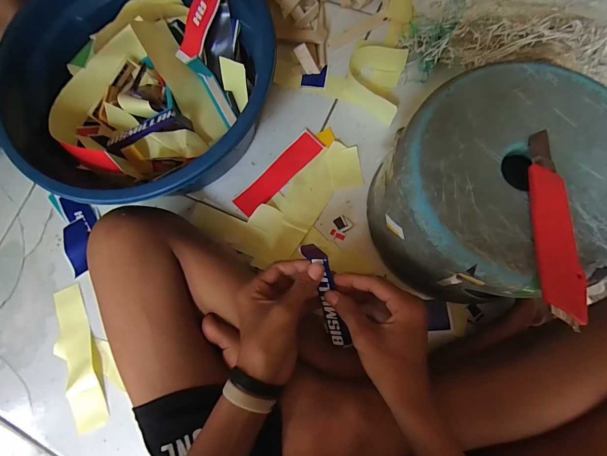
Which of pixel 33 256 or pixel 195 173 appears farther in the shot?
pixel 33 256

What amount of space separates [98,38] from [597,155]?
2.032 ft

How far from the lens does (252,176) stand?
0.50 meters

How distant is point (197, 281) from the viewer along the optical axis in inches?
15.61

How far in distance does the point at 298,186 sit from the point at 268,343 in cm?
24.7

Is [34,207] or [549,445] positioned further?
[34,207]

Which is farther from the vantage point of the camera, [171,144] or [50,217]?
[50,217]

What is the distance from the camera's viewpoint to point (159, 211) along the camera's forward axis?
16.41 inches

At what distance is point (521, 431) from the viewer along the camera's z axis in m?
0.32

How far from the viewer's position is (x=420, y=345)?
1.016 ft

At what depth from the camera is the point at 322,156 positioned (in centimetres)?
49.6

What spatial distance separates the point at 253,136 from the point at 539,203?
377mm

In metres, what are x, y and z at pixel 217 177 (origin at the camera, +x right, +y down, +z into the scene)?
(-0.131, -0.078, 0.499)

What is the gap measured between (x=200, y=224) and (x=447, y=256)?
0.35 meters

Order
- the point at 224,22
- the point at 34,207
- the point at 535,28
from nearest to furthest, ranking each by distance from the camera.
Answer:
the point at 535,28, the point at 224,22, the point at 34,207

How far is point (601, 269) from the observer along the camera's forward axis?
0.938ft

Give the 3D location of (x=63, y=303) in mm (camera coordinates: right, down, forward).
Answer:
(-356, 111, 481)

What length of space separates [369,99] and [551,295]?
336 mm

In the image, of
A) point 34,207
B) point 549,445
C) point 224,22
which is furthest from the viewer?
point 34,207

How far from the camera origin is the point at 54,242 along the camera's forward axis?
1.653 feet

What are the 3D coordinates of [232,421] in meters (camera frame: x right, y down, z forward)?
(-0.067, 0.181, 0.308)

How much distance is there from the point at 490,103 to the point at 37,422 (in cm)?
69.0

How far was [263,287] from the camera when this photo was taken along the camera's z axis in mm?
358
